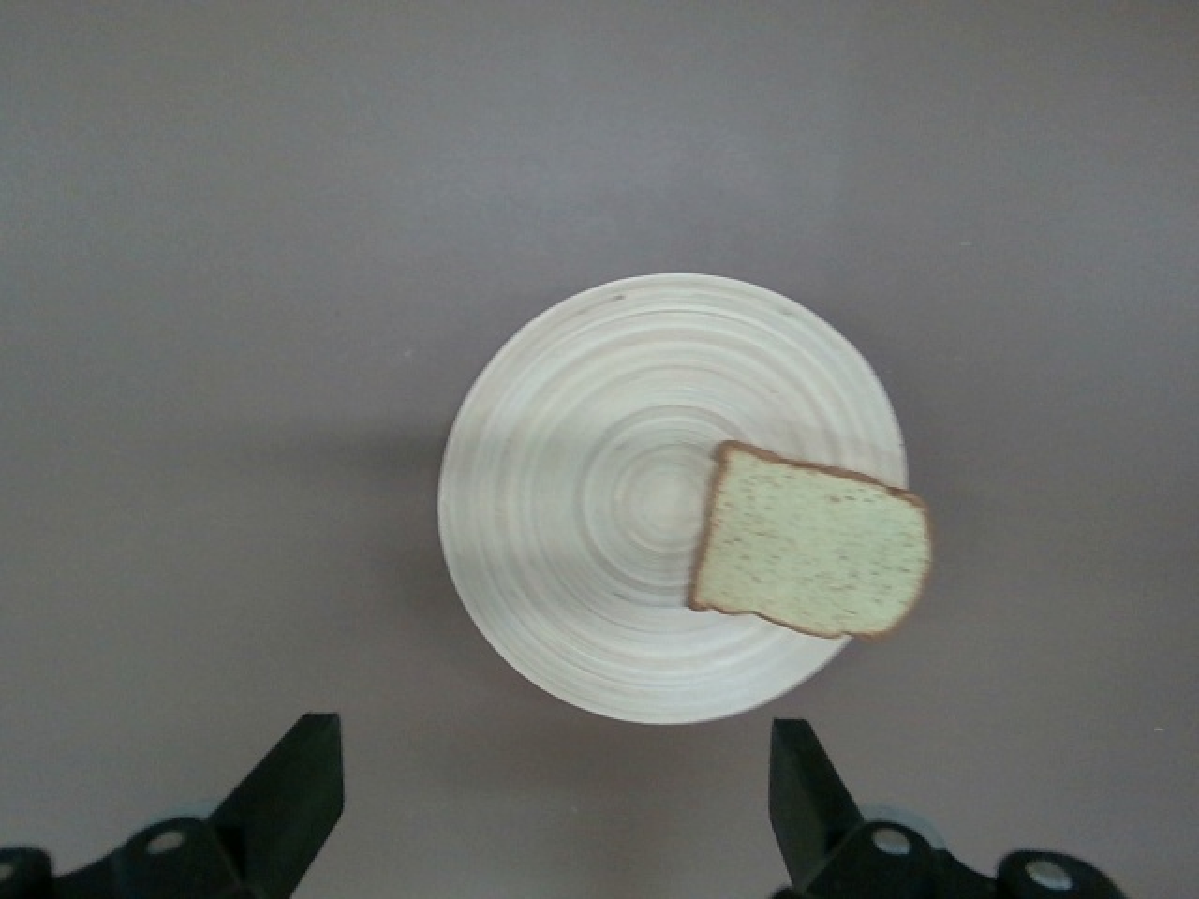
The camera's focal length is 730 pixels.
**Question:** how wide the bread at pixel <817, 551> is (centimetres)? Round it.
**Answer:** roughly 14 centimetres

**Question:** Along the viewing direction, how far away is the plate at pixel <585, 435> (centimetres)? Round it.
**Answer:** roughly 47 centimetres

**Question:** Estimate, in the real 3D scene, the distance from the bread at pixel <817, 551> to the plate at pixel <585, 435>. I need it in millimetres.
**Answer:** roughly 167 millimetres

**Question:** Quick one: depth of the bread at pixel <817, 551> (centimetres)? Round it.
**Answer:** roughly 47 centimetres

